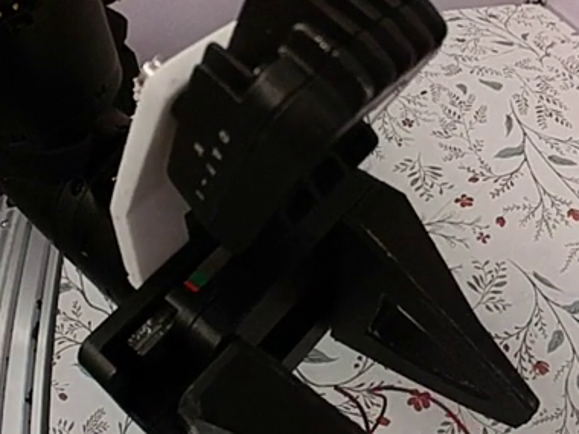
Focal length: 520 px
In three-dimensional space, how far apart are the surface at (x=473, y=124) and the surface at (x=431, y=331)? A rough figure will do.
Around 44cm.

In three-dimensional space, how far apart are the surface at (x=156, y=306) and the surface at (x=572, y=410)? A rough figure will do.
Around 31cm.

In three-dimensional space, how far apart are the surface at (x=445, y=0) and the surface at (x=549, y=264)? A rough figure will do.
Around 56cm.

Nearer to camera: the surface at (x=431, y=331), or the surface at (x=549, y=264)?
The surface at (x=431, y=331).

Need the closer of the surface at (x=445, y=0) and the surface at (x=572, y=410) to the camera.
The surface at (x=572, y=410).

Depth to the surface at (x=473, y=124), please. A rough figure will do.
Around 53cm.

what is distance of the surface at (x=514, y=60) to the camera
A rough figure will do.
Around 62cm.

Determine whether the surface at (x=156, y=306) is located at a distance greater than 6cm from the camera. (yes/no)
Yes.

